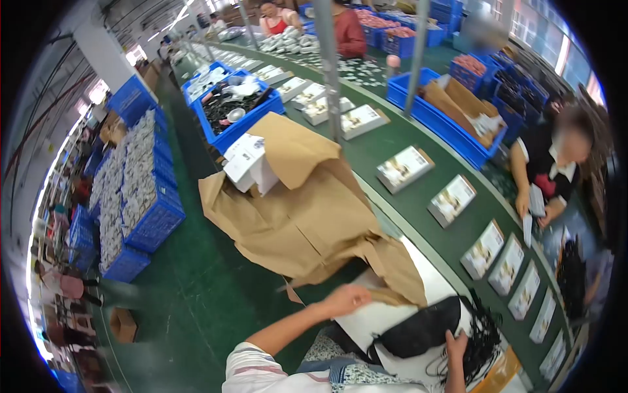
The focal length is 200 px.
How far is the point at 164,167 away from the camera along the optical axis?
204.3cm

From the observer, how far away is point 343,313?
0.427m

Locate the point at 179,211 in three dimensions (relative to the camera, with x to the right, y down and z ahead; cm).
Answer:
(-149.2, 9.7, 190.1)

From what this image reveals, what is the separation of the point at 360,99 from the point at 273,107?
47.8 cm

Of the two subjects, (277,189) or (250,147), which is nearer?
(250,147)

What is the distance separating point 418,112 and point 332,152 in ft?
1.783

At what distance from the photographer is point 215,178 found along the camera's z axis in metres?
0.732

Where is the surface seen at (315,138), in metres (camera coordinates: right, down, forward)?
(0.009, -0.207, 0.625)

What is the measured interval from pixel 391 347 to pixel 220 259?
5.361 feet

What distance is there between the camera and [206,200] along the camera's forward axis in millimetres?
697

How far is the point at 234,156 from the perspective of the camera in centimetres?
69.1

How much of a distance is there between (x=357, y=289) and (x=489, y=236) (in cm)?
54.2

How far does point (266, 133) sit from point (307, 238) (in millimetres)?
403

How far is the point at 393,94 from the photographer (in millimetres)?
878

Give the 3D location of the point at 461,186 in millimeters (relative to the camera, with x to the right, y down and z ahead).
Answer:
(571, -66, 617)

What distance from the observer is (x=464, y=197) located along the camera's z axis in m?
0.594

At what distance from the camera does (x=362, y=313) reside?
522mm

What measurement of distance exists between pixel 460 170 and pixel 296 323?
1062mm

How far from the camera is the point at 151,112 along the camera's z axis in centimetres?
279.1
